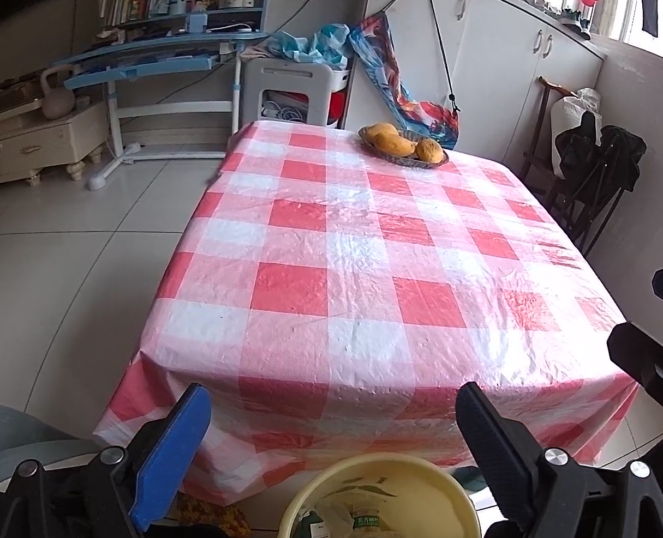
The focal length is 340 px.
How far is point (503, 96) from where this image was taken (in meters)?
1.245

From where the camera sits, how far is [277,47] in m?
1.107

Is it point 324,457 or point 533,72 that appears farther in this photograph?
point 533,72

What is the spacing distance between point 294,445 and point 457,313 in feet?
0.648

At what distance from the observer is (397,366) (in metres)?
0.218

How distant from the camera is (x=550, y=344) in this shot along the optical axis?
25.4cm

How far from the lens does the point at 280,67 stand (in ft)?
3.664

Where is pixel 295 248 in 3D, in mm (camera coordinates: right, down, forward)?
(-32, -19, 301)

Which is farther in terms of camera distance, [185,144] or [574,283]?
[185,144]

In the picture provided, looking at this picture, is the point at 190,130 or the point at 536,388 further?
the point at 190,130

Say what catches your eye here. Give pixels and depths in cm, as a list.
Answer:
- yellow trash bin (448, 491): 30.9 cm
- red-and-white checkered cloth (377, 268): 29.9 cm

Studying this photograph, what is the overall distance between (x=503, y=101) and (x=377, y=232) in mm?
1391

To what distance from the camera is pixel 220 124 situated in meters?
1.485

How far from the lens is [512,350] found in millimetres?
243

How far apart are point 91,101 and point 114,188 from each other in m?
0.542

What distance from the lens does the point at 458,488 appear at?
300mm

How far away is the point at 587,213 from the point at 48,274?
2022 mm

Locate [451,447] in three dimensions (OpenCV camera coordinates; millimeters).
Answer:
(135, 198, 321)
